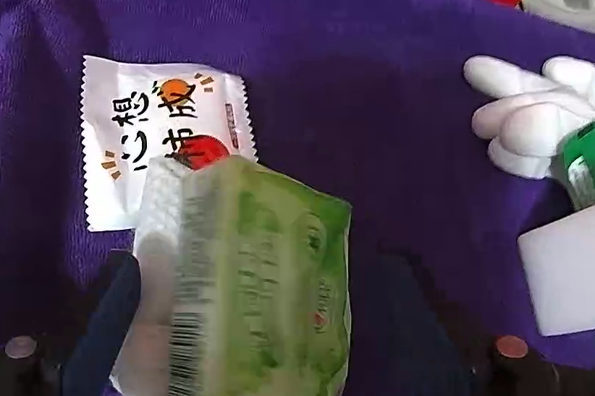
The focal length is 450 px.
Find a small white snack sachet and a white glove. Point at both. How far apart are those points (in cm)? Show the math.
Small white snack sachet: at (186, 113), depth ≈ 15.8 cm
White glove: at (536, 113), depth ≈ 17.5 cm
Gap across the image ≈ 15.1 cm
Depth gap = 17.5 − 15.8 = 1.7 cm
Straight-line distance = √(gap across the image² + depth gap²) = √(15.1² + 1.7²) = 15.2 cm
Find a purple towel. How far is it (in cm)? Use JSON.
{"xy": [363, 106], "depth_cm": 18.3}
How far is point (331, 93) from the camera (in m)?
0.18
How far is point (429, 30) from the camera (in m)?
0.19
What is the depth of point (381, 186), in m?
0.17
